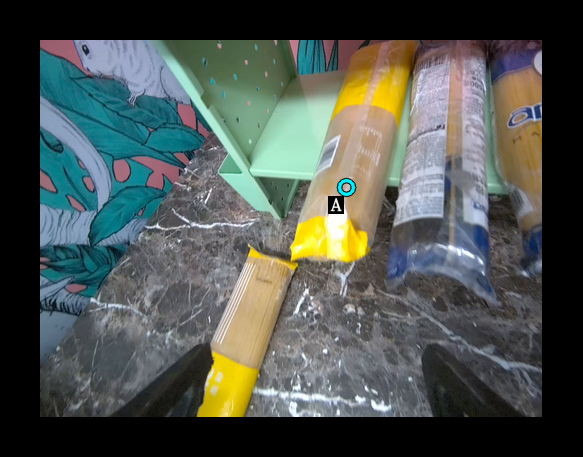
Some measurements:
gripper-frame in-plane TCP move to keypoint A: 2.6 centimetres to the right and 4.3 centimetres up
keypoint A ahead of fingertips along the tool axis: 10.4 centimetres
